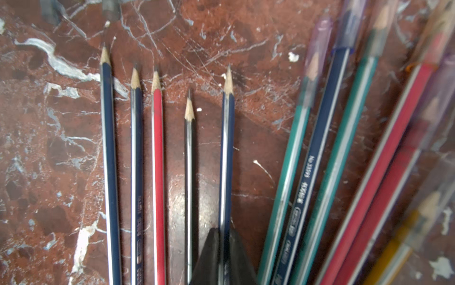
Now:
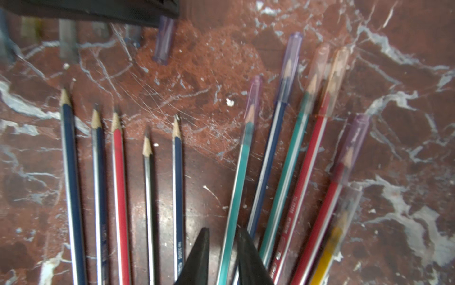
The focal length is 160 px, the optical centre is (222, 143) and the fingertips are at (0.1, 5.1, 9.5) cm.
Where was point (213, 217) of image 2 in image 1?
[265, 199]
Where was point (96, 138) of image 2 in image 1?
[135, 99]
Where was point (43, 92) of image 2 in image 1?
[84, 53]
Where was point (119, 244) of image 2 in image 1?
[155, 218]
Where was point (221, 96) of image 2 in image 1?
[283, 49]
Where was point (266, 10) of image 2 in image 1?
out of view
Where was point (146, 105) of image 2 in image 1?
[190, 64]
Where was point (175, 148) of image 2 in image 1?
[229, 106]
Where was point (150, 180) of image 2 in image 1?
[191, 148]
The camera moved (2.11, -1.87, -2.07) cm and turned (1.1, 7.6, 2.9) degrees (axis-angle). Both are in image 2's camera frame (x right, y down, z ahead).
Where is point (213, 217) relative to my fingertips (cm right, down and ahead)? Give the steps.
Same point in image 1: (265, 199)
Lens distortion: small
Without the rotation = (265, 199) rotated by (-1.1, -7.6, -2.9) degrees = (246, 199)
Parallax in x = 246 − 213 = 33 px
Pixels from centre = 246 − 222 = 24 px
Depth = (focal length × move right − pixels from centre × move ahead) ÷ parallax = (160 × 2.11 − 24 × (-2.07)) ÷ 33 = (337.6 − (-49.68)) ÷ 33 = 387.28 ÷ 33 = 11.7 cm
Right of the camera ≈ -0.6 cm
Down from the camera ≈ 5.0 cm
From the fingertips = (right, down, depth) − fingertips = (-0.6, 5.0, 11.7) − (0.1, 5.1, 9.5) = (-0.7, -0.1, 2.2) cm
Between the fingers? no
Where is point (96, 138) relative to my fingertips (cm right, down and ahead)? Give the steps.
Same point in image 1: (135, 99)
Lens distortion: small
Without the rotation = (135, 99) rotated by (-1.1, -7.6, -2.9) degrees = (103, 104)
Parallax in y = 104 − 138 = -34 px
Pixels from centre = 104 − 143 = -39 px
Depth = (focal length × move down − pixels from centre × move ahead) ÷ parallax = (160 × (-1.87) − (-39) × (-2.07)) ÷ (-34) = (-299.2 − 80.73) ÷ (-34) = -379.93 ÷ (-34) = 11.2 cm
Right of the camera = (x − centre x) × depth ÷ focal length = (96 − 222) × 11.2 ÷ 160 = -8.8 cm
Down from the camera = (y − centre y) × depth ÷ focal length = (138 − 143) × 11.2 ÷ 160 = -0.3 cm
From the fingertips = (right, down, depth) − fingertips = (-8.8, -0.3, 11.2) − (0.1, 5.1, 9.5) = (-8.9, -5.4, 1.7) cm
Between the fingers? no
